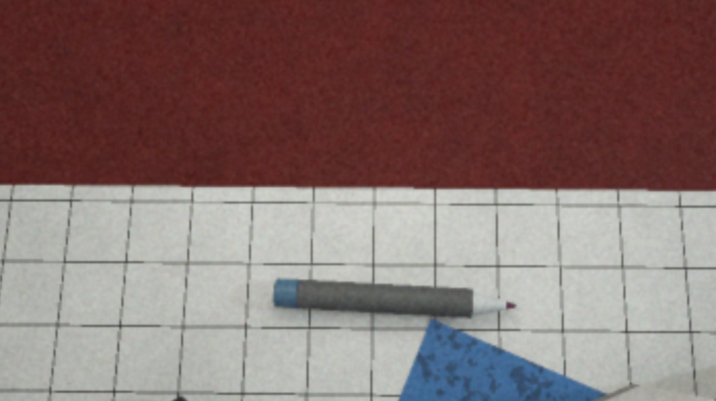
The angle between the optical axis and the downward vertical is 10 degrees.
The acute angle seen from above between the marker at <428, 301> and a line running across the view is 4 degrees.
